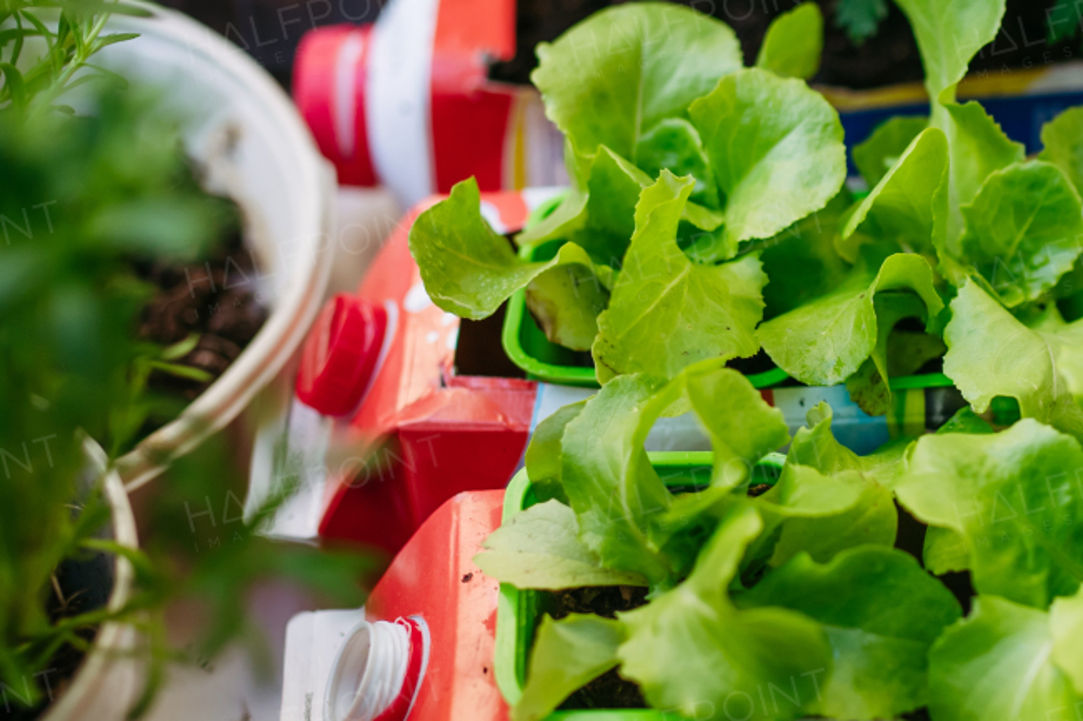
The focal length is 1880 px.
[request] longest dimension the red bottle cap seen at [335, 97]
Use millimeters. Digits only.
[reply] 35
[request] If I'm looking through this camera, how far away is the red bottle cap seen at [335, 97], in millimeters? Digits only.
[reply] 417
